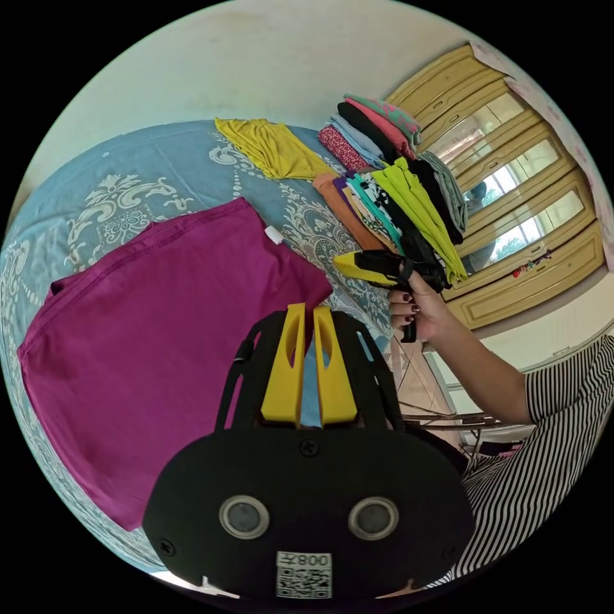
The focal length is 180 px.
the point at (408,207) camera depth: 420mm
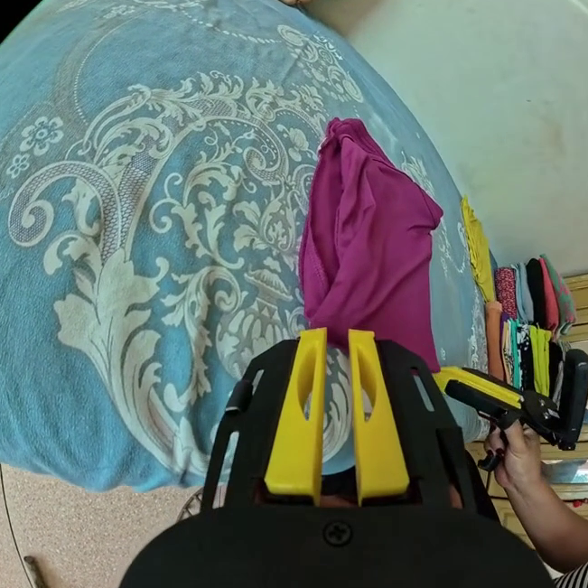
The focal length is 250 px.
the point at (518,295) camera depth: 1168mm
